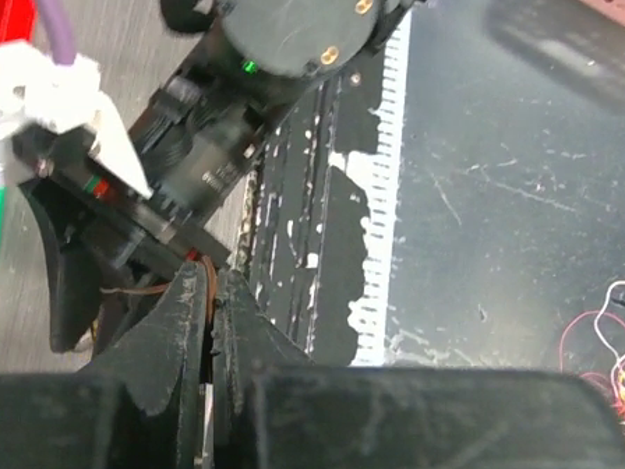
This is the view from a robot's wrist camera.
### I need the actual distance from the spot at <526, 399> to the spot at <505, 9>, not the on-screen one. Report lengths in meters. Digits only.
0.689

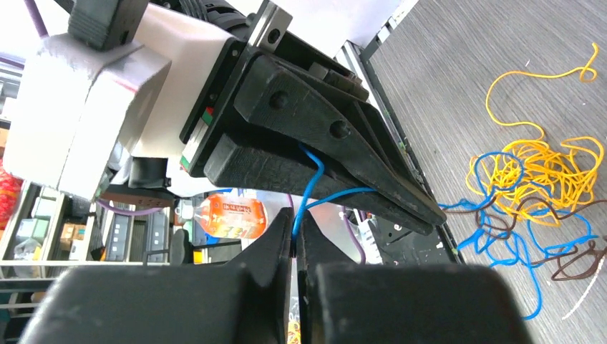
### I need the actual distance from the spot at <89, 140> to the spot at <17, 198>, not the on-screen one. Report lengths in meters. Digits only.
3.685

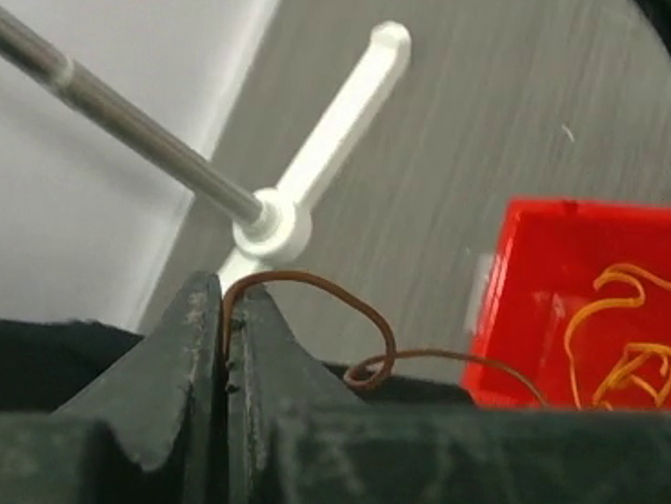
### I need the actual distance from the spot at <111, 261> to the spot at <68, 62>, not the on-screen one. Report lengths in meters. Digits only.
0.289

